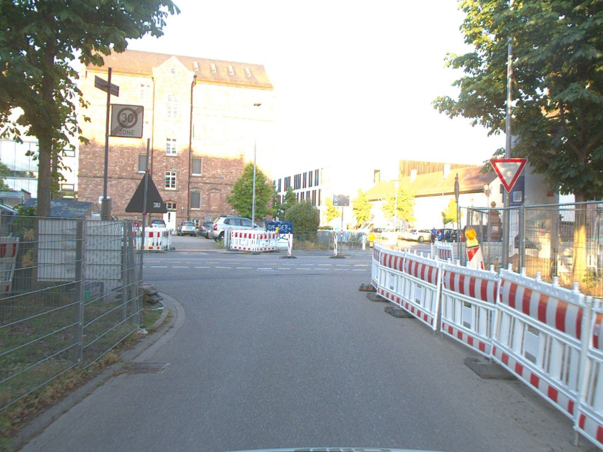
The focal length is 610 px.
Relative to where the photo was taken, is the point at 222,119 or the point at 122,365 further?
the point at 222,119

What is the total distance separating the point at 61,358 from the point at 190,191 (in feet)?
216

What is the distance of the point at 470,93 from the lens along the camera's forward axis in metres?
13.8

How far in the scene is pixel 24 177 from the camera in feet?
217

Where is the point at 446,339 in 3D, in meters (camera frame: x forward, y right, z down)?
(9.12, 2.18, 1.63)

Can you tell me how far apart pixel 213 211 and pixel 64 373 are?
6716cm

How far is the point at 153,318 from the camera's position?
32.9ft

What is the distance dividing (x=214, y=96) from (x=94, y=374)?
68406mm

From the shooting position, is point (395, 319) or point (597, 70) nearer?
point (395, 319)

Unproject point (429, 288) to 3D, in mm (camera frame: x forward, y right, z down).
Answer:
(9726, 2051, 955)

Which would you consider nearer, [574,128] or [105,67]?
[105,67]

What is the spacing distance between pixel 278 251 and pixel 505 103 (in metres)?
22.8

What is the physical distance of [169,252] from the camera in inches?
1236

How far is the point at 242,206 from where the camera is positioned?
65844 millimetres

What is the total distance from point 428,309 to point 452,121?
7.39 m

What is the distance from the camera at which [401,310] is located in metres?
11.2

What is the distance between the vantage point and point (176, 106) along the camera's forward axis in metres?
70.7

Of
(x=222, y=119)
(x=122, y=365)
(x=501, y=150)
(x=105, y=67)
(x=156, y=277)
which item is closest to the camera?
(x=122, y=365)

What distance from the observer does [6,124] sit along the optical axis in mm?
10285

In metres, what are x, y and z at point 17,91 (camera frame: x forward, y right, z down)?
(8.36, -3.89, -1.76)

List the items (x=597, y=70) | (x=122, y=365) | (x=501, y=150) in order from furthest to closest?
(x=501, y=150) → (x=597, y=70) → (x=122, y=365)

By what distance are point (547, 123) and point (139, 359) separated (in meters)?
12.3

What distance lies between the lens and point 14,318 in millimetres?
9118
